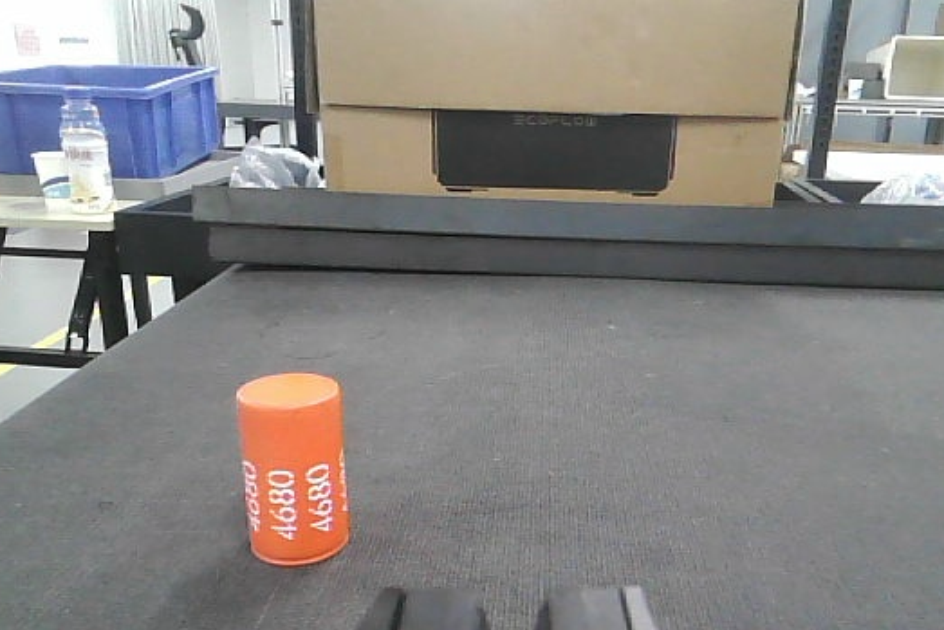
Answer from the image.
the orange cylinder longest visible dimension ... 90 millimeters
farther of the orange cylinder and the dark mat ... the dark mat
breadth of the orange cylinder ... 44 millimeters
